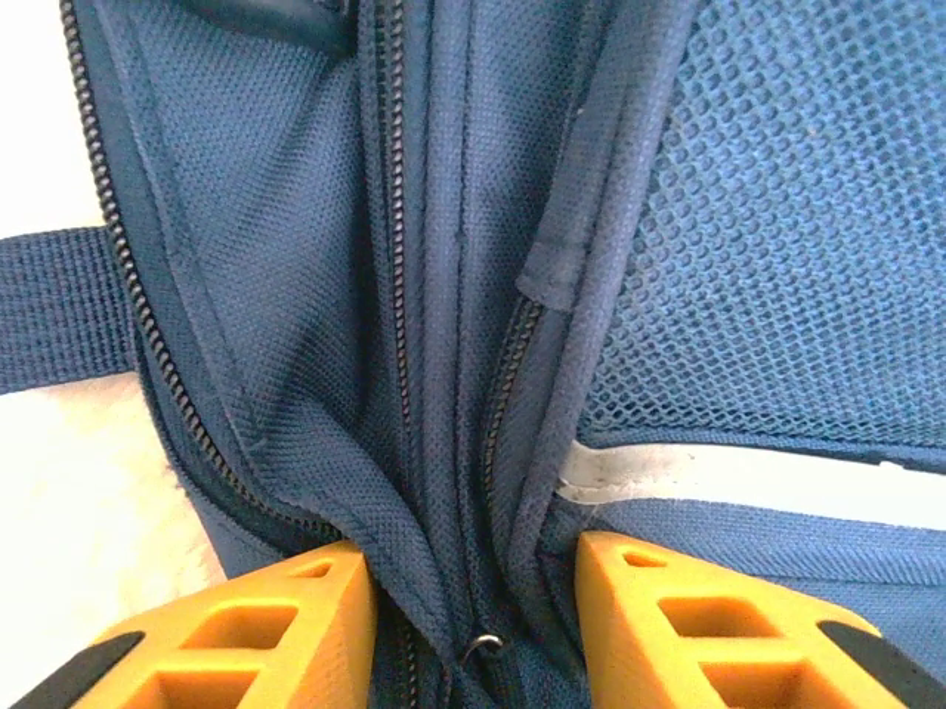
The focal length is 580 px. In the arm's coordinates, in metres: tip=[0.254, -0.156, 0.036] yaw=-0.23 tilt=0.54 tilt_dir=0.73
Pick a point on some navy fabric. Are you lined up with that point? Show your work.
Navy fabric: at (40, 353)
Where the gripper would land: (466, 555)
Error right in the image ≈ -0.068 m
Error up in the image ≈ 0.033 m
Image right, in the arm's axes = (cos(yaw), sin(yaw)) = (cos(-0.23), sin(-0.23)) = (0.974, -0.228)
Image up, in the arm's axes = (-sin(yaw), cos(yaw)) = (0.228, 0.974)
Move = error right · image right + error up · image up = -0.068 · (0.974, -0.228) + 0.033 · (0.228, 0.974) = (-0.059, 0.048) m
New position = tip + move = (0.254, -0.156) + (-0.059, 0.048) = (0.195, -0.108) m
Length of the move = √((-0.059)² + 0.048²) = 0.076 m
Lined up (within 0.02 m)? 0.076 ≥ 0.02, so no
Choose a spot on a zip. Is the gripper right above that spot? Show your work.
Zip: at (320, 531)
Where the gripper would land: (466, 555)
Error right in the image ≈ -0.023 m
Error up in the image ≈ 0.005 m
Image right, in the arm's axes = (cos(yaw), sin(yaw)) = (cos(-0.23), sin(-0.23)) = (0.974, -0.228)
Image up, in the arm's axes = (-sin(yaw), cos(yaw)) = (0.228, 0.974)
Move = error right · image right + error up · image up = -0.023 · (0.974, -0.228) + 0.005 · (0.228, 0.974) = (-0.021, 0.010) m
New position = tip + move = (0.254, -0.156) + (-0.021, 0.010) = (0.233, -0.146) m
Length of the move = √((-0.021)² + 0.010²) = 0.023 m
Lined up (within 0.02 m)? 0.023 ≥ 0.02, so no
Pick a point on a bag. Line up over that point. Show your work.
Bag: at (484, 281)
Where the gripper would land: (466, 555)
Error right in the image ≈ 0.001 m
Error up in the image ≈ 0.045 m
Image right, in the arm's axes = (cos(yaw), sin(yaw)) = (cos(-0.23), sin(-0.23)) = (0.974, -0.228)
Image up, in the arm's axes = (-sin(yaw), cos(yaw)) = (0.228, 0.974)
Move = error right · image right + error up · image up = 0.001 · (0.974, -0.228) + 0.045 · (0.228, 0.974) = (0.011, 0.044) m
New position = tip + move = (0.254, -0.156) + (0.011, 0.044) = (0.265, -0.112) m
Length of the move = √(0.011² + 0.044²) = 0.045 m
Already lined up (within 0.02 m)? 0.045 ≥ 0.02, so no
